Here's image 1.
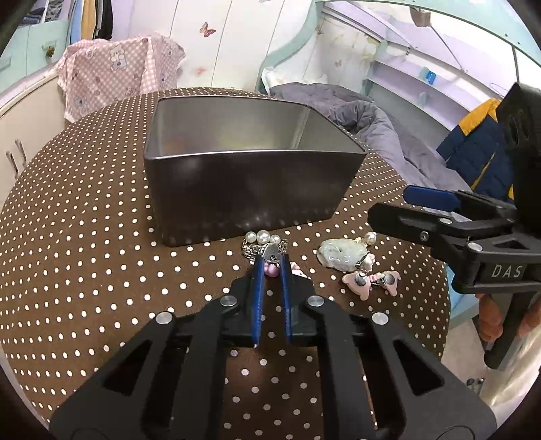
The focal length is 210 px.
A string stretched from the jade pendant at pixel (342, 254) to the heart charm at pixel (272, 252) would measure 52 mm.
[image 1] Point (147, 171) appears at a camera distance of 84 mm.
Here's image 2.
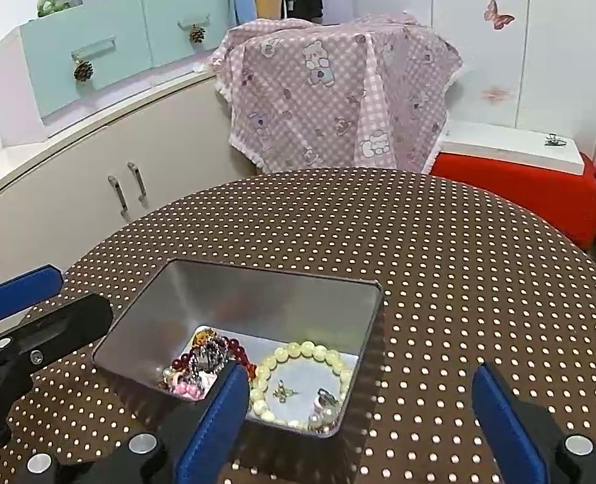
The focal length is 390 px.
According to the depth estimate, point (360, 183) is 437 mm from the camera.
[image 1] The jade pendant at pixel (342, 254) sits 144 mm from the camera.
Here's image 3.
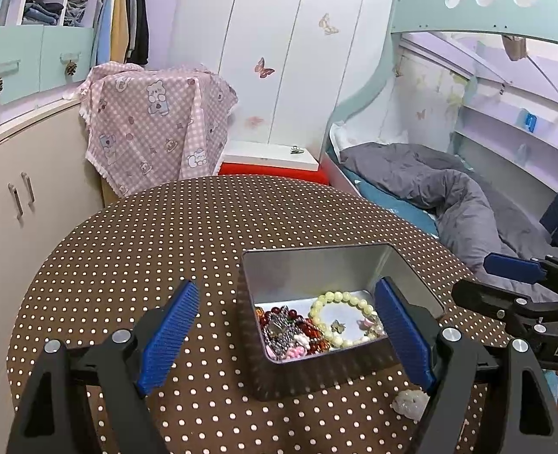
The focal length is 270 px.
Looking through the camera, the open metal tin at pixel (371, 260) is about 237 mm away.
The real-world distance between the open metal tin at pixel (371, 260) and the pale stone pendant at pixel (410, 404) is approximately 137 mm.
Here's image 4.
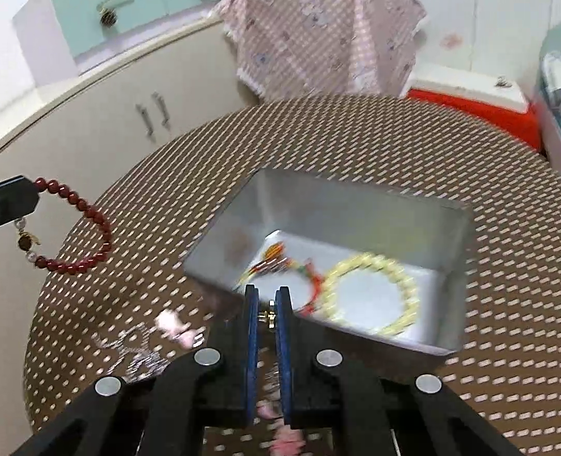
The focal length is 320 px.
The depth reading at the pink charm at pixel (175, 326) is 205 mm.
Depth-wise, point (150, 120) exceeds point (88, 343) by 599 mm.
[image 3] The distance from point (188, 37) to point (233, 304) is 1615 mm.
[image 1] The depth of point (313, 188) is 139 mm.
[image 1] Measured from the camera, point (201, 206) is 113 mm away.
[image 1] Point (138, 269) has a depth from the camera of 106 mm.
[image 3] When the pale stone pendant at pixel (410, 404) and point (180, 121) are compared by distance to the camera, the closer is the pale stone pendant at pixel (410, 404).
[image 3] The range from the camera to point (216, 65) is 1356 mm.
